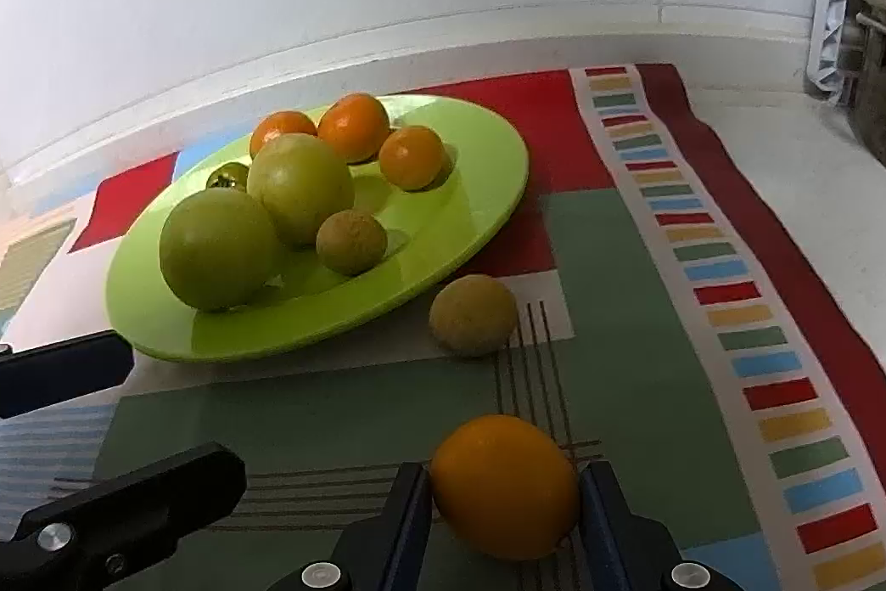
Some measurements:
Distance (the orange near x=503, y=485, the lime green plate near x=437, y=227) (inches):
5.0
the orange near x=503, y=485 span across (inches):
1.4
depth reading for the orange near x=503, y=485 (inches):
4.3
